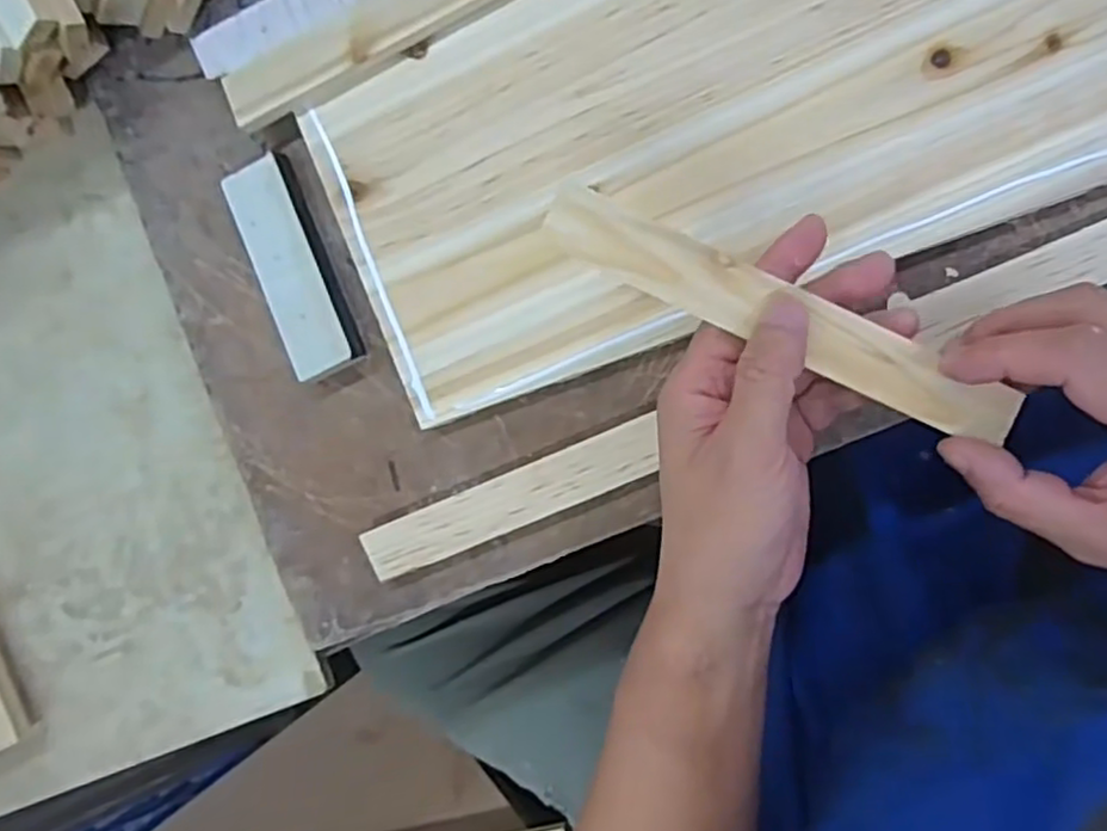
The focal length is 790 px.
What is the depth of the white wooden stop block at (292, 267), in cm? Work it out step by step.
Edge pixels: (250, 163), (332, 373)
Actual span ≈ 11.5 cm
Span in the image = √((332 − 250)² + (373 − 163)²) = 225 px
Distance from the camera = focal length × actual span ÷ span in the image = 790 × 11.5 ÷ 225 = 40.4 cm
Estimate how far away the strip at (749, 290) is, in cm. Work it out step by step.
Edge pixels: (549, 209), (1010, 428)
Actual span ≈ 20.1 cm
Span in the image = √((1010 − 549)² + (428 − 209)²) = 510 px
Distance from the camera = focal length × actual span ÷ span in the image = 790 × 20.1 ÷ 510 = 31.1 cm
